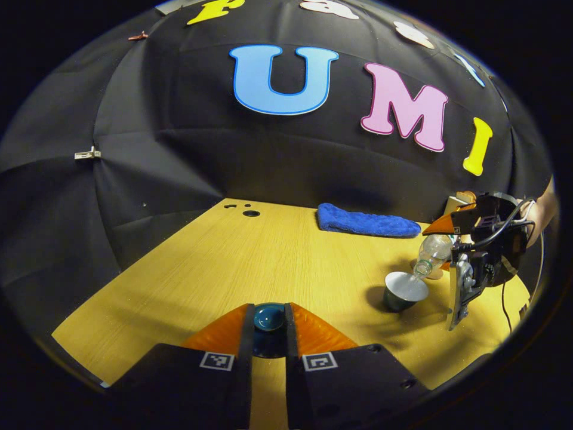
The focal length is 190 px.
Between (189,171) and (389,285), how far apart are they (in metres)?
0.70

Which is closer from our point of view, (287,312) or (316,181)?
(287,312)

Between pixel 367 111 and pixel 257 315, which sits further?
pixel 367 111

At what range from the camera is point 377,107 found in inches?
18.28

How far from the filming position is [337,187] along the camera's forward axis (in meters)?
0.63

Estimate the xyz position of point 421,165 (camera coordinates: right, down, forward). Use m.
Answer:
(0.502, -0.206, 0.547)

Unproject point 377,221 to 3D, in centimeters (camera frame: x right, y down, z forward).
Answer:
(31.2, 2.5, 59.4)

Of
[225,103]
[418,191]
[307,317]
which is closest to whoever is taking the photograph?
[307,317]

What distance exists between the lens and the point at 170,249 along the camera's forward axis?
1.076 feet

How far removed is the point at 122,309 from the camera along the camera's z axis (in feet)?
0.50

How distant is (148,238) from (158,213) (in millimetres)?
115

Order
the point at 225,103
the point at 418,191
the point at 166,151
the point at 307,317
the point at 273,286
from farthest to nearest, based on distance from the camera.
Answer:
1. the point at 418,191
2. the point at 166,151
3. the point at 225,103
4. the point at 273,286
5. the point at 307,317

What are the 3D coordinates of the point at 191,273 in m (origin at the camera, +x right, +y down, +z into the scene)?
(-0.157, 0.112, 0.274)

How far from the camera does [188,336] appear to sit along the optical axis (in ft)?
0.51

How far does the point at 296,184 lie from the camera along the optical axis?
2.097ft

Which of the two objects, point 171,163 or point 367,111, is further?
point 171,163

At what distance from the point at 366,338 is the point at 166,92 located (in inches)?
34.59

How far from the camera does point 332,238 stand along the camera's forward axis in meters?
0.49

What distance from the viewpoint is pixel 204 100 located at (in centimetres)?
46.4

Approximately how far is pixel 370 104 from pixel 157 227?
0.89m

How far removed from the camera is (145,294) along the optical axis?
7.77 inches

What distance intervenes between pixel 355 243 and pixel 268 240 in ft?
0.74

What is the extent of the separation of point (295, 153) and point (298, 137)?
0.06 meters
